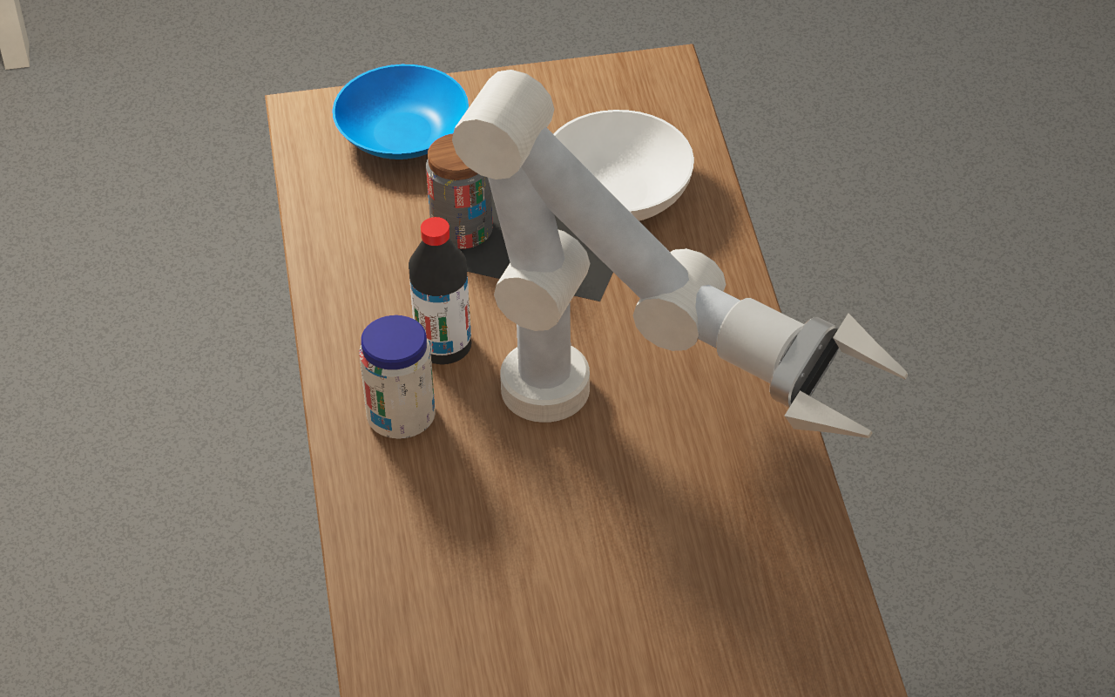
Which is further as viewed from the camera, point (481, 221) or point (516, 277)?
point (481, 221)

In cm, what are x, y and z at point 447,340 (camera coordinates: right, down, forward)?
(-12.0, -0.9, 251.5)

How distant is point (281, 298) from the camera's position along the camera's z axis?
3854 millimetres

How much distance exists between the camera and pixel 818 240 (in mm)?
3929

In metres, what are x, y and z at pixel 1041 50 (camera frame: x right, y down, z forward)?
(0.891, -0.549, 4.265)

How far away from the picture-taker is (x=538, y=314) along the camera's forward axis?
2365mm

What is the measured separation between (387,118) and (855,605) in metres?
0.896

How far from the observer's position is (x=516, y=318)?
7.820ft

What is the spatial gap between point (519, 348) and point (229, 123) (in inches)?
72.56

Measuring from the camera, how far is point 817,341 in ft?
7.620

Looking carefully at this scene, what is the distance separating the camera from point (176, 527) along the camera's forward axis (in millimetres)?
3522

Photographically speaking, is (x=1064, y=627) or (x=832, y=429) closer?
(x=832, y=429)

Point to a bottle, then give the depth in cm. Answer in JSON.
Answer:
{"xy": [441, 293], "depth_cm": 246.1}

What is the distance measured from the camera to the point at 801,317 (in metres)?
3.805

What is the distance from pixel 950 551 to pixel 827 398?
0.350 meters

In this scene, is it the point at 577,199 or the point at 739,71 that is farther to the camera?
the point at 739,71

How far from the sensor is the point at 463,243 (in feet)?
8.698

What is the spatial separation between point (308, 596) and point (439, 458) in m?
1.040

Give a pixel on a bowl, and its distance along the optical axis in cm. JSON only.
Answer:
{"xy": [631, 157], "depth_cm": 275.6}
